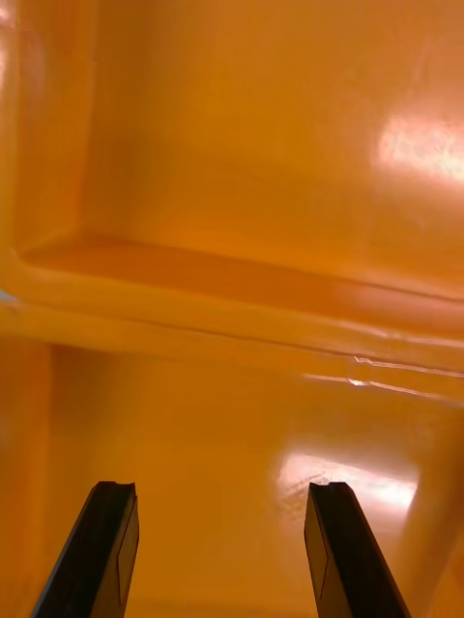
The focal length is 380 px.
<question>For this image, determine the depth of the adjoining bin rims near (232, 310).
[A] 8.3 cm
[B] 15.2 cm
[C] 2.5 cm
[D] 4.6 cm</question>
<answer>B</answer>
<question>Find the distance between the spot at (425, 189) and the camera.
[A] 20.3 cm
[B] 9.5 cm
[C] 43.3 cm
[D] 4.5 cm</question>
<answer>A</answer>
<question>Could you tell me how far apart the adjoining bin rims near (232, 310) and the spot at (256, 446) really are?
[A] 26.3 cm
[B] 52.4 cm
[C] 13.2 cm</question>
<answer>C</answer>
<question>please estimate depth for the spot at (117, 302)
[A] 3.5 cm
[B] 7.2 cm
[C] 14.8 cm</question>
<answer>C</answer>
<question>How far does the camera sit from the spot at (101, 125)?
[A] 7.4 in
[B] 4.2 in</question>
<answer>A</answer>
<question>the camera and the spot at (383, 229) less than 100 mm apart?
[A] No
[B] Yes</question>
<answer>A</answer>
